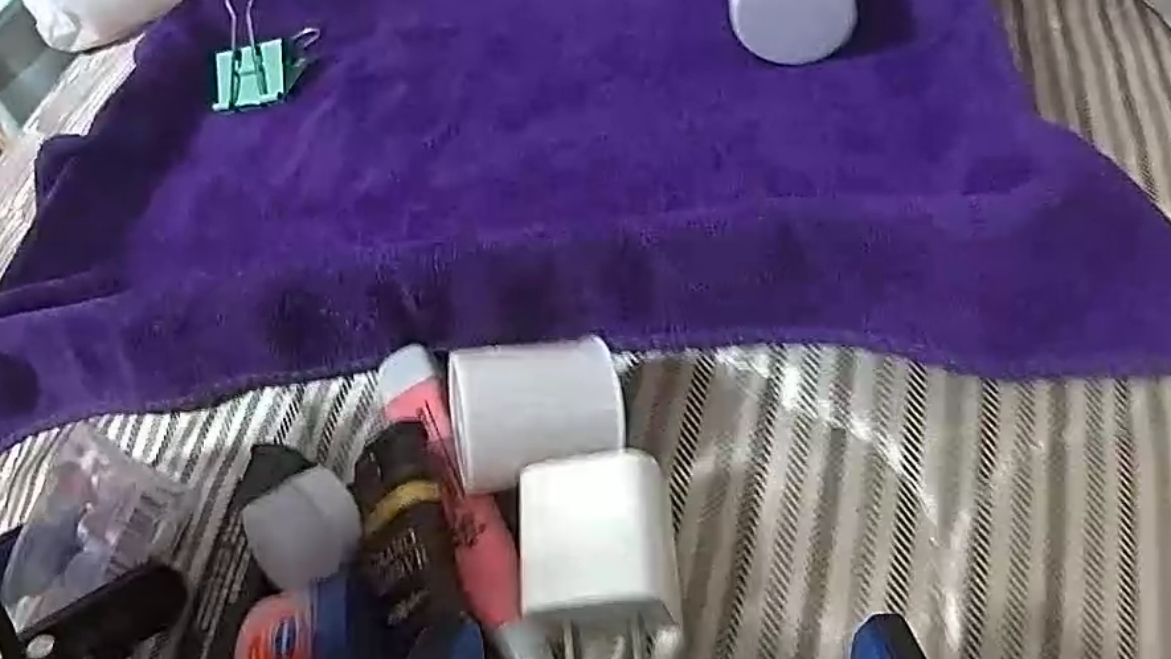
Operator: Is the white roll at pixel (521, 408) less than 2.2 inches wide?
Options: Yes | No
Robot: Yes
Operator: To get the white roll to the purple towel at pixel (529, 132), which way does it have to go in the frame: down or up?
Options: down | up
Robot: up
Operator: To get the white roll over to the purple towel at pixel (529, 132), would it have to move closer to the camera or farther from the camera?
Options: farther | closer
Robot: farther
